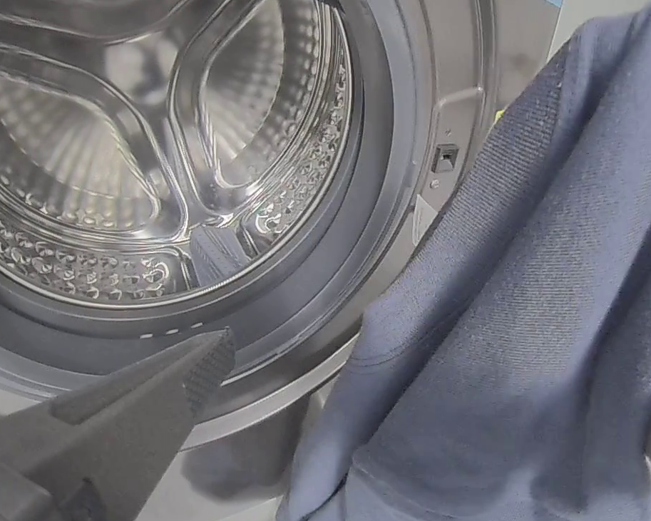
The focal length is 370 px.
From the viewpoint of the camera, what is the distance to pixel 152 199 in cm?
47.7

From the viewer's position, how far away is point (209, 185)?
0.503 m

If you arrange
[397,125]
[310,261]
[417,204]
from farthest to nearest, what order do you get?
[310,261]
[417,204]
[397,125]

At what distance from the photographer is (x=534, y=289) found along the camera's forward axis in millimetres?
80

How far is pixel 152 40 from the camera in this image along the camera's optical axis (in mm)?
347

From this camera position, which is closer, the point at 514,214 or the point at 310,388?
the point at 514,214

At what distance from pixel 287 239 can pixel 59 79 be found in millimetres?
307

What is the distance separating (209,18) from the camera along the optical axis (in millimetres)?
360

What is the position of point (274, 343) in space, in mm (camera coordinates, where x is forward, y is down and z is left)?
(282, 61, 38)

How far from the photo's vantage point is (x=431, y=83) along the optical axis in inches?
8.42

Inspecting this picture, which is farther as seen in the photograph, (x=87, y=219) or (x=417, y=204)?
(x=87, y=219)

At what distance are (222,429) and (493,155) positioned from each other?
30.7 centimetres

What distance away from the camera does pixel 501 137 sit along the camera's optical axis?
0.085 metres

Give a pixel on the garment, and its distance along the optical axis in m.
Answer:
(556, 285), 0.077 m

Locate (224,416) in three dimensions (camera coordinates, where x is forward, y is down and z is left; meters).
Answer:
(0.304, 0.128, 0.083)

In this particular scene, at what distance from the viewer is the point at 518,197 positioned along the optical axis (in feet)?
0.282

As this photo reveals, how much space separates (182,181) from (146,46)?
18.0cm

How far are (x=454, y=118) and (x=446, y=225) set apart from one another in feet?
0.565
